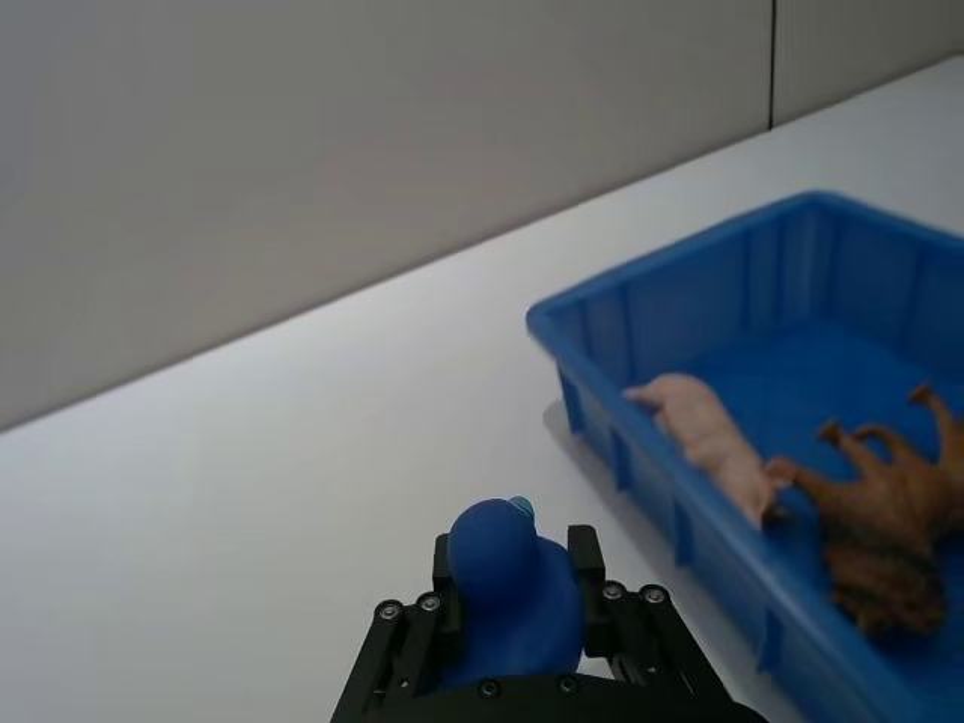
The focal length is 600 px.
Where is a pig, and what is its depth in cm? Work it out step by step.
Position in the image: (695, 417)
Edges: (656, 380), (775, 502)
Span in pixels = √((775 − 656)² + (502 − 380)²) = 170 px
Physical span ≈ 7.4 cm
Distance from the camera = focal length × physical span / span in pixels = 600 × 7.4 / 170 = 26.1 cm
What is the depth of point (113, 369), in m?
0.46
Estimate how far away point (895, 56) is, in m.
0.58
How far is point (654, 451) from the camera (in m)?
0.19
